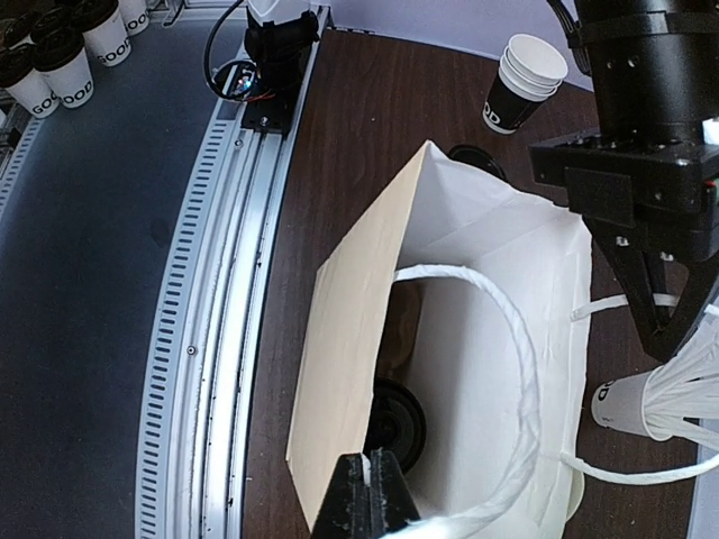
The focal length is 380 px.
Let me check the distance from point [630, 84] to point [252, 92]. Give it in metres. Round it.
Roughly 0.51 m in a straight line.
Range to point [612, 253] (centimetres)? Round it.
It's about 13 cm away.
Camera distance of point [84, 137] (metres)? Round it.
Looks like 0.45 m.
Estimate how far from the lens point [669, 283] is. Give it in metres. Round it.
That's 0.49 m.
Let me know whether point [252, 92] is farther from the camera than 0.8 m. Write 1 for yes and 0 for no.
0
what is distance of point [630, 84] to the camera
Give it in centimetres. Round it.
About 9 cm.
